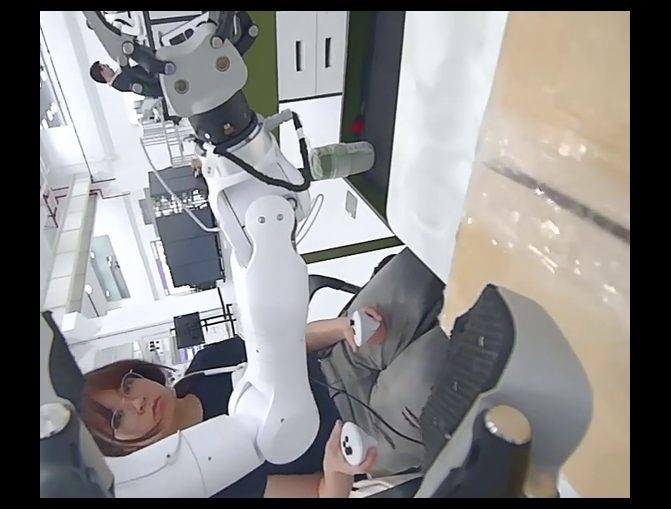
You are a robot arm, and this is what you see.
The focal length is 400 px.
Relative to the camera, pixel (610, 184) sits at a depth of 14.1 centimeters.
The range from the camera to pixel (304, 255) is 78.2 centimeters.
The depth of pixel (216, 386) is 86.2 centimeters.
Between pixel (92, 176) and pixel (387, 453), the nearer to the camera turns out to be pixel (387, 453).
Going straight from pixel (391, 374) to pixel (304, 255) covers 30.5 centimeters.
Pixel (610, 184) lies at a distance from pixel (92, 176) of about 699.6 centimeters.
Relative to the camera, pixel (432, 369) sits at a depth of 74.6 centimeters.
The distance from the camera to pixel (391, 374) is 81.9 centimeters.
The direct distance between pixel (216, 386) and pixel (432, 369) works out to 47.8 centimeters.
